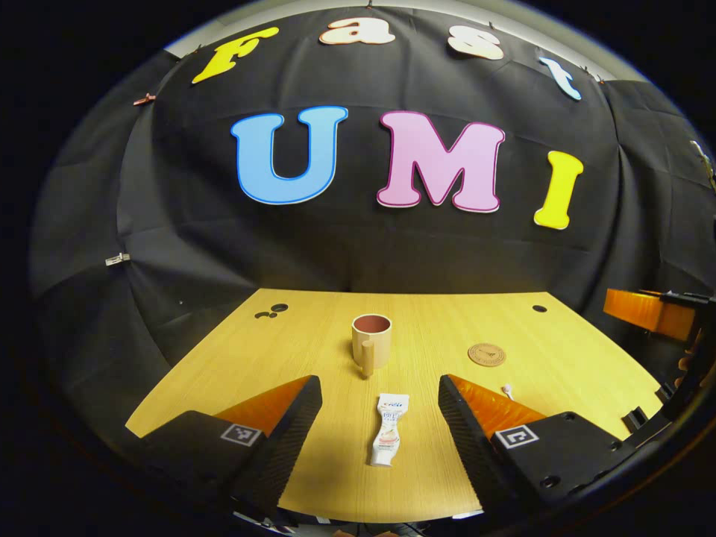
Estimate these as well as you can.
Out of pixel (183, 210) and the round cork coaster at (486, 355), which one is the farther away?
Pixel (183, 210).
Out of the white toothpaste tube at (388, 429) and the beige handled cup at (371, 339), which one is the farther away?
The beige handled cup.
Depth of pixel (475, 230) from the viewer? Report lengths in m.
0.628 metres.
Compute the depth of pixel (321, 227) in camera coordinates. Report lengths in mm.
671 millimetres.
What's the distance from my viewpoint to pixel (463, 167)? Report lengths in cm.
54.4 centimetres.
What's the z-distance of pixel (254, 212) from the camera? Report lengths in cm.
65.8 centimetres.
